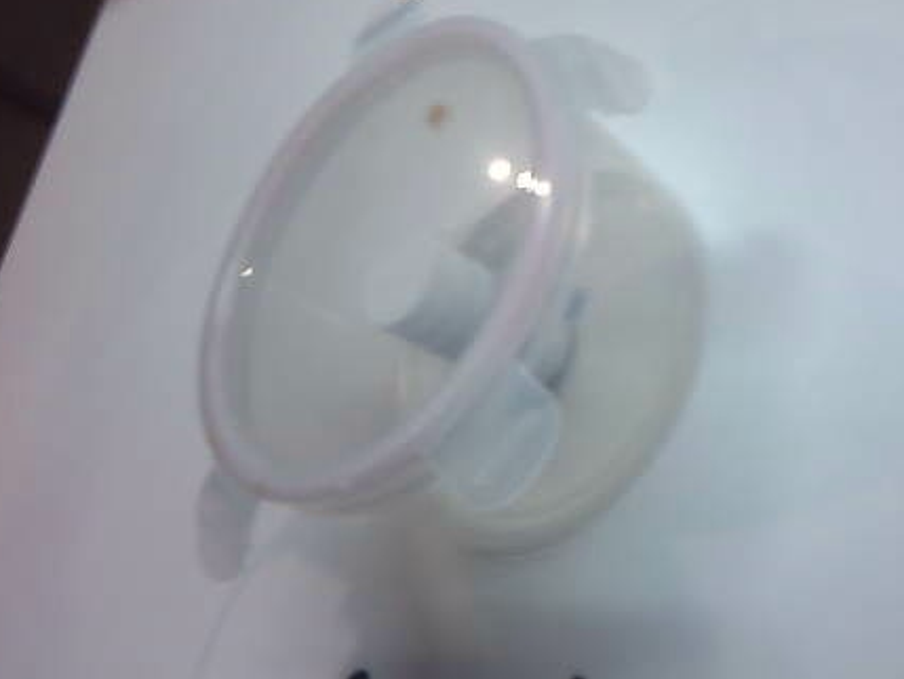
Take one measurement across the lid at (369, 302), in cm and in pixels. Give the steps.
Physical size ≈ 14.7 cm
Endpoints: (258, 492), (522, 43)
Size in the image = √((522 - 258)² + (492 - 43)²) = 521 px
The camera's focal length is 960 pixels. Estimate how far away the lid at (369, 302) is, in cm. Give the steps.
Distance from the camera = focal length × physical size / size in the image = 960 × 14.7 / 521 = 27.1 cm
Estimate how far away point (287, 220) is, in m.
0.335
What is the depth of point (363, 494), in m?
0.250
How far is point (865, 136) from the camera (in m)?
0.283
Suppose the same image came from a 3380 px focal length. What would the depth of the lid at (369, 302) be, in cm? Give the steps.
Distance from the camera = focal length × physical size / size in the image = 3380 × 14.7 / 521 = 95.4 cm
